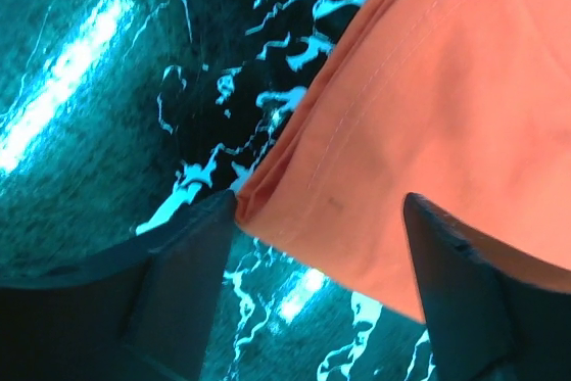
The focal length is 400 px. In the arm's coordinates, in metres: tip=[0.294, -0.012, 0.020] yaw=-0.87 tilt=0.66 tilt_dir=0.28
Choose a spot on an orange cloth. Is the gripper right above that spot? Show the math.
Orange cloth: at (482, 88)
Spot straight below the gripper: (309, 196)
Offset right in the image ≈ 0.077 m
Offset up in the image ≈ 0.041 m
Image right, in the arm's axes = (cos(yaw), sin(yaw)) = (cos(-0.87), sin(-0.87)) = (0.645, -0.764)
Image up, in the arm's axes = (-sin(yaw), cos(yaw)) = (0.764, 0.645)
Move = offset right · image right + offset up · image up = 0.077 · (0.645, -0.764) + 0.041 · (0.764, 0.645) = (0.081, -0.032) m
New position = tip + move = (0.294, -0.012) + (0.081, -0.032) = (0.375, -0.044) m
Distance to move = √(0.081² + (-0.032)²) = 0.087 m
Lined up (within 0.02 m)? 0.087 ≥ 0.02, so no
